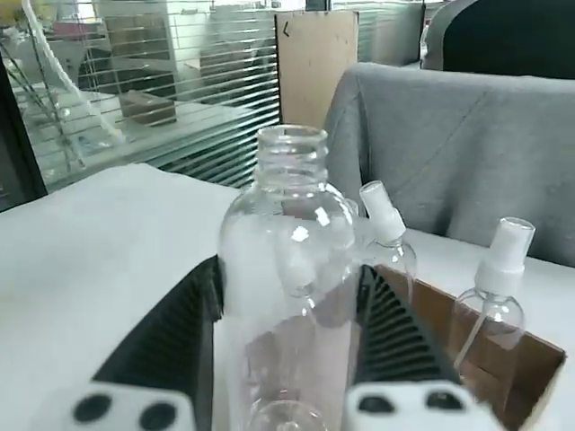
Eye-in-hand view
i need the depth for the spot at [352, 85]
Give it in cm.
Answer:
50.5 cm
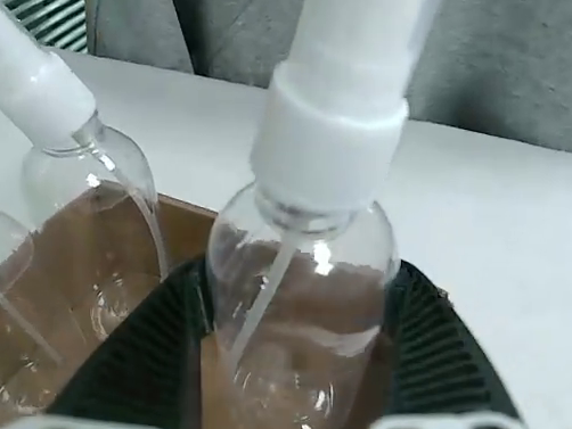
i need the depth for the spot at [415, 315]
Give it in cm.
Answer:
11.0 cm
